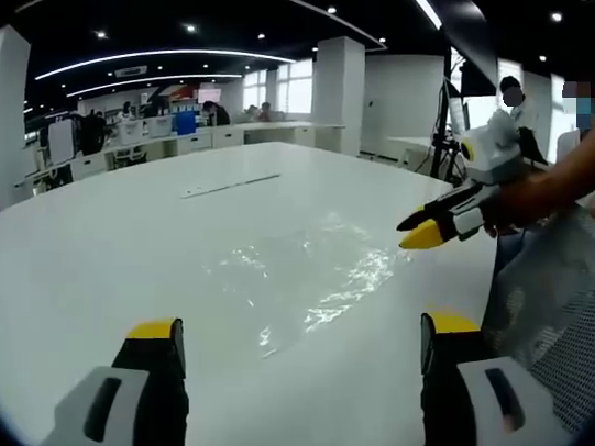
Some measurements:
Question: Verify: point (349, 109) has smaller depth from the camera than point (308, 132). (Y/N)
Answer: N

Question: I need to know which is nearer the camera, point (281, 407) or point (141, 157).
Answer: point (281, 407)

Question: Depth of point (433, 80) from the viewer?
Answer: 342 cm

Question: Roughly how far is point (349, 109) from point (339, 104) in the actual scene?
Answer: 22 cm

